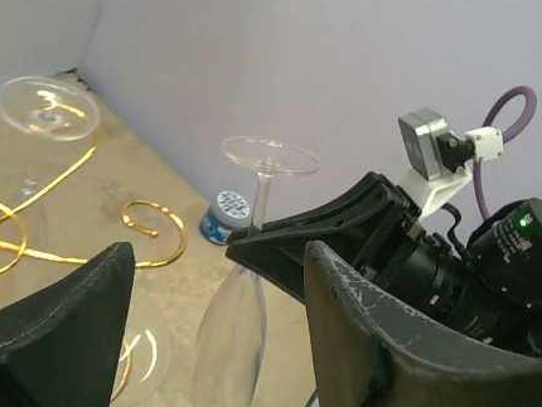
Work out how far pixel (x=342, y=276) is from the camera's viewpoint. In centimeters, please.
11.4 centimeters
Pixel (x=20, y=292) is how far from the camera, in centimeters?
59.5 centimeters
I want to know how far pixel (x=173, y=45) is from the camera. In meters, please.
0.853 meters
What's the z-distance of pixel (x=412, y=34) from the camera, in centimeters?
66.8 centimeters
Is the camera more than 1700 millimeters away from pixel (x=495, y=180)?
no
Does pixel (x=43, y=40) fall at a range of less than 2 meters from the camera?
yes
